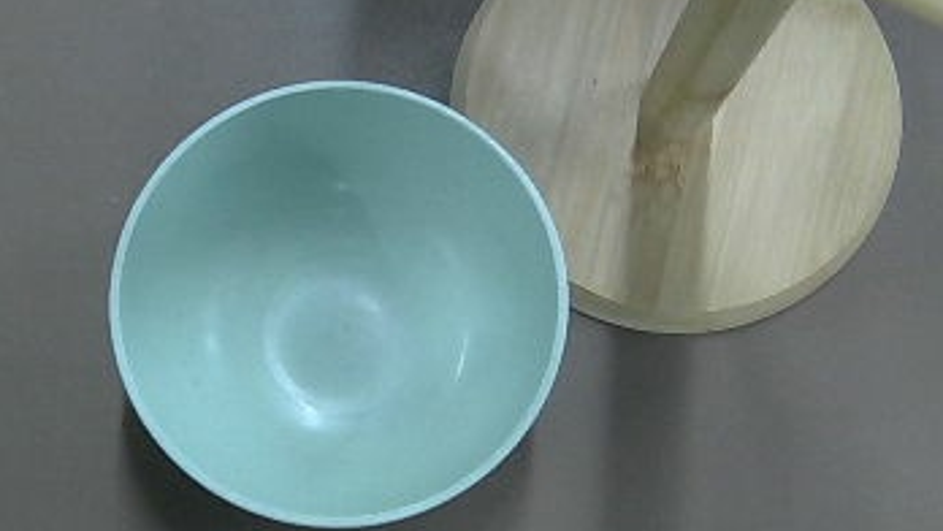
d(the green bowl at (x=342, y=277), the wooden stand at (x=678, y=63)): 0.12 meters
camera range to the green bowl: 0.41 meters
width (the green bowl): 0.13 meters
